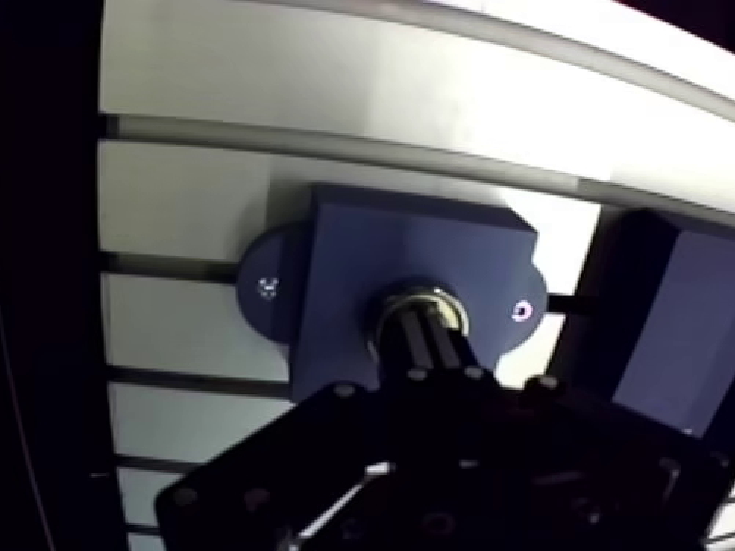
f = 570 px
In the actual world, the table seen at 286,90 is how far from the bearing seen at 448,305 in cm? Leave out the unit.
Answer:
8.6
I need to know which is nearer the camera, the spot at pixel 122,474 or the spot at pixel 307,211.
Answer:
spot at pixel 307,211
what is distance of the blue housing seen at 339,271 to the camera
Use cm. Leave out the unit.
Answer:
17.7
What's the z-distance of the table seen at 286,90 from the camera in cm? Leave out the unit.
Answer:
17.4
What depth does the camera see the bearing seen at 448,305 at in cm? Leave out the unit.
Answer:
17.9
